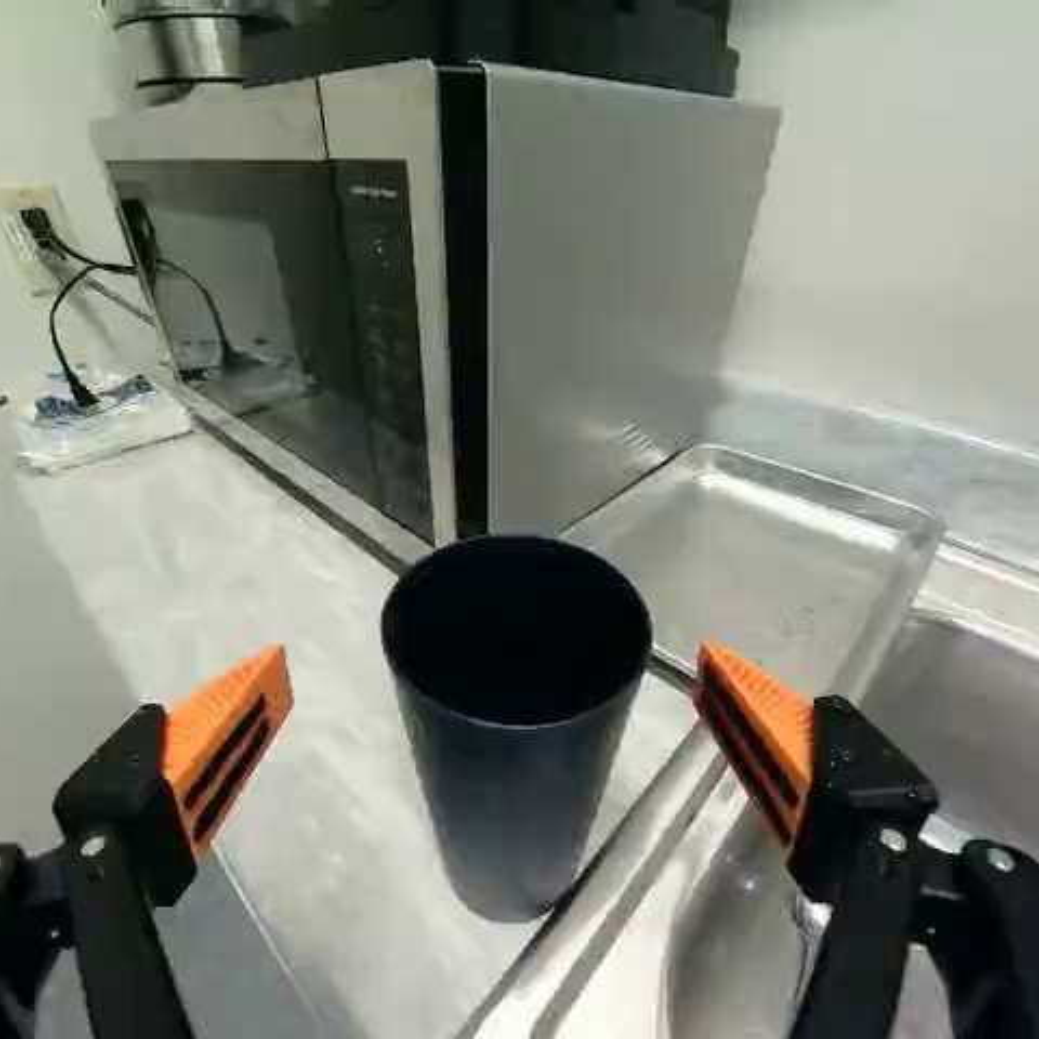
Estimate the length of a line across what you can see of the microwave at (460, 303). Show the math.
Actual size ≈ 60.6 cm
Endpoints: (164, 341), (742, 268)
Size in pixels = √((742 − 164)² + (341 − 268)²) = 583 px
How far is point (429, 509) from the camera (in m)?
0.35
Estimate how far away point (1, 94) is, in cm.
53.5
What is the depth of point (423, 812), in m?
0.28
